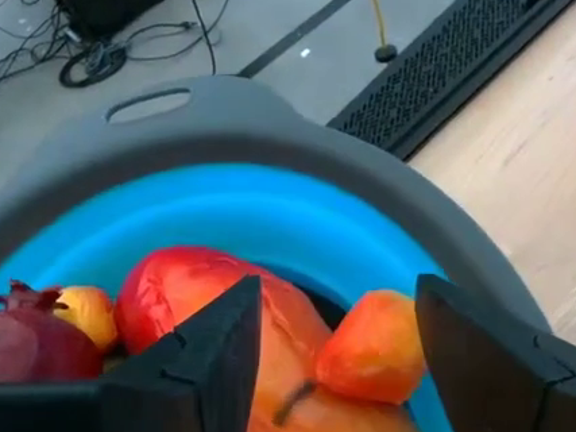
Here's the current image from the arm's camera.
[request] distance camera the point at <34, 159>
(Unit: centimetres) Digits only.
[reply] 15.7
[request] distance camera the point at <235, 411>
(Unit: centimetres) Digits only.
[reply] 8.1
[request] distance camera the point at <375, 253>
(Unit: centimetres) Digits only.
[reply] 13.8
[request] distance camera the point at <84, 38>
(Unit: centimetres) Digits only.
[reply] 214.3
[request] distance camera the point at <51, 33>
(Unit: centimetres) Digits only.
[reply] 226.9
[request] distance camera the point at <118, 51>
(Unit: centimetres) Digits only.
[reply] 205.9
